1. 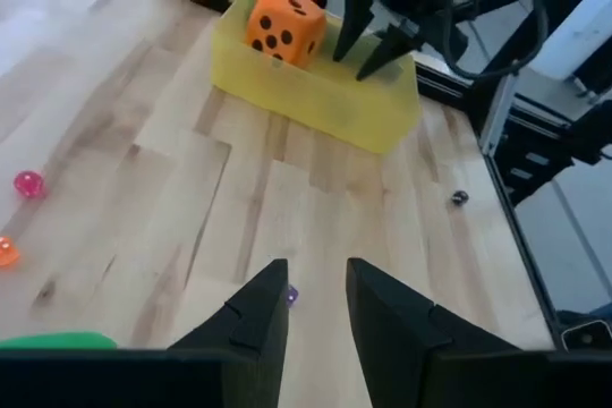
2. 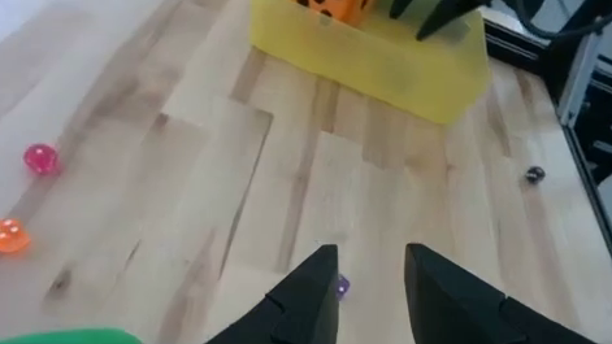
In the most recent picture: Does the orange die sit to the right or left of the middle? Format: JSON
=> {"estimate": "left"}
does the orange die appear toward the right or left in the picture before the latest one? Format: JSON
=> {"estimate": "left"}
